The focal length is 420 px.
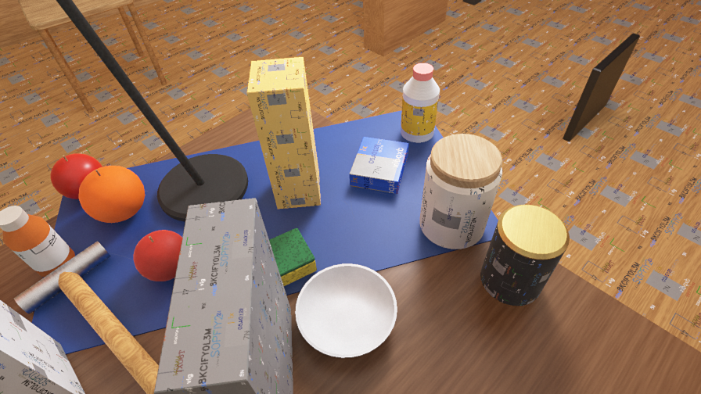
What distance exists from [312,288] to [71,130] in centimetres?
203.6

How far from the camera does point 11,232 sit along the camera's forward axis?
0.509 meters

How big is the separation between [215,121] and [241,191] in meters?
1.513

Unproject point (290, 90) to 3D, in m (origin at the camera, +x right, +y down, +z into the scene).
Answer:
(-0.068, -0.121, 0.480)

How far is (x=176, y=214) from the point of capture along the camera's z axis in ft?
2.009

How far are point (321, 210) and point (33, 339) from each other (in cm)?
36.4

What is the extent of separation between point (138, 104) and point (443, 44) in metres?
2.205

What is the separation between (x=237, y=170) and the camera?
26.19 inches

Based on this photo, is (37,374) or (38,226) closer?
(37,374)

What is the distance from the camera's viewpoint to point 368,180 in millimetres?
636

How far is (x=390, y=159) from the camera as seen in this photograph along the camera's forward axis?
0.653 m

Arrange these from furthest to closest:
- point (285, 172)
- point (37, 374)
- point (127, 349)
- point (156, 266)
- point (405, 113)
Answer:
point (405, 113) > point (285, 172) > point (156, 266) > point (127, 349) > point (37, 374)

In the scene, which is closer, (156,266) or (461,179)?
(461,179)

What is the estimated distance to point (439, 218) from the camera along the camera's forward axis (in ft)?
1.742

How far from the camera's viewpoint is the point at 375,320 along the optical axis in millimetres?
502

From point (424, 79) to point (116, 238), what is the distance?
1.664 ft

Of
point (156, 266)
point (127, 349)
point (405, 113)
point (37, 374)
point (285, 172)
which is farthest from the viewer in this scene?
point (405, 113)

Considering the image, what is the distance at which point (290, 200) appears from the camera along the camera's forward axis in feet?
2.029

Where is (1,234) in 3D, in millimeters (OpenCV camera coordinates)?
(-1334, 145, 1617)

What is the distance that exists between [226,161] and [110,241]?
0.663ft

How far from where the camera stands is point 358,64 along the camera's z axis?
7.585 ft

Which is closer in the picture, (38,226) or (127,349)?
(127,349)

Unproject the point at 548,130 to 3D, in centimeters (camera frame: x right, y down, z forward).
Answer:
(88.3, -29.8, 188.5)
